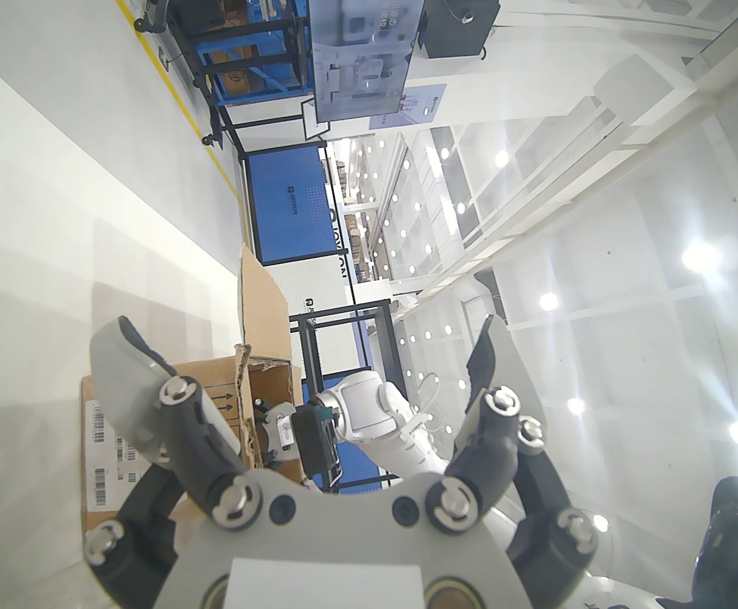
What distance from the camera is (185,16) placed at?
1691 millimetres

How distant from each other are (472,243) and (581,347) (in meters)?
2.52

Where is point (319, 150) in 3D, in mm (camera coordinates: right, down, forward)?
(-657, -2046, 3762)

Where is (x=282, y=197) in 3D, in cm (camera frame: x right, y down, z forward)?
(-109.2, -135.6, 359.0)

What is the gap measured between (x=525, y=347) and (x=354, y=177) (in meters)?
4.44

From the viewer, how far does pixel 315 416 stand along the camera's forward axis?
0.31 meters

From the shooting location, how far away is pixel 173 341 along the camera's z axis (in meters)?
0.42

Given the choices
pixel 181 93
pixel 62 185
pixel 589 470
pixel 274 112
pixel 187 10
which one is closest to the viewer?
pixel 62 185

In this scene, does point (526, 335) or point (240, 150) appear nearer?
point (240, 150)

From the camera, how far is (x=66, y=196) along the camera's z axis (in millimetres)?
253

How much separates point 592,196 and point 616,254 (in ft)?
3.90

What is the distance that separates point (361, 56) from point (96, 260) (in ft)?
8.89

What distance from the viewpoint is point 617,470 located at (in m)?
4.42

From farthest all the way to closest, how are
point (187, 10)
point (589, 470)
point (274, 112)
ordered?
point (589, 470) → point (274, 112) → point (187, 10)

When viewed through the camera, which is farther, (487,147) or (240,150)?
(487,147)

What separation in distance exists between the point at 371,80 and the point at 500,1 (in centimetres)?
203.5

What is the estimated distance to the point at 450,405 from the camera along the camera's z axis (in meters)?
6.05

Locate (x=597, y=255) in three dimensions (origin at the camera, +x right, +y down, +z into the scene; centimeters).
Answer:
(379.9, -81.8, 492.9)

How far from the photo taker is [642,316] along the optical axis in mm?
4374

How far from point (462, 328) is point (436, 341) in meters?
0.64

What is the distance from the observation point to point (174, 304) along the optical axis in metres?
0.44

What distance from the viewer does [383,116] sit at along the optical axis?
3538 mm

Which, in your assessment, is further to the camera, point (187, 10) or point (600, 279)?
point (600, 279)
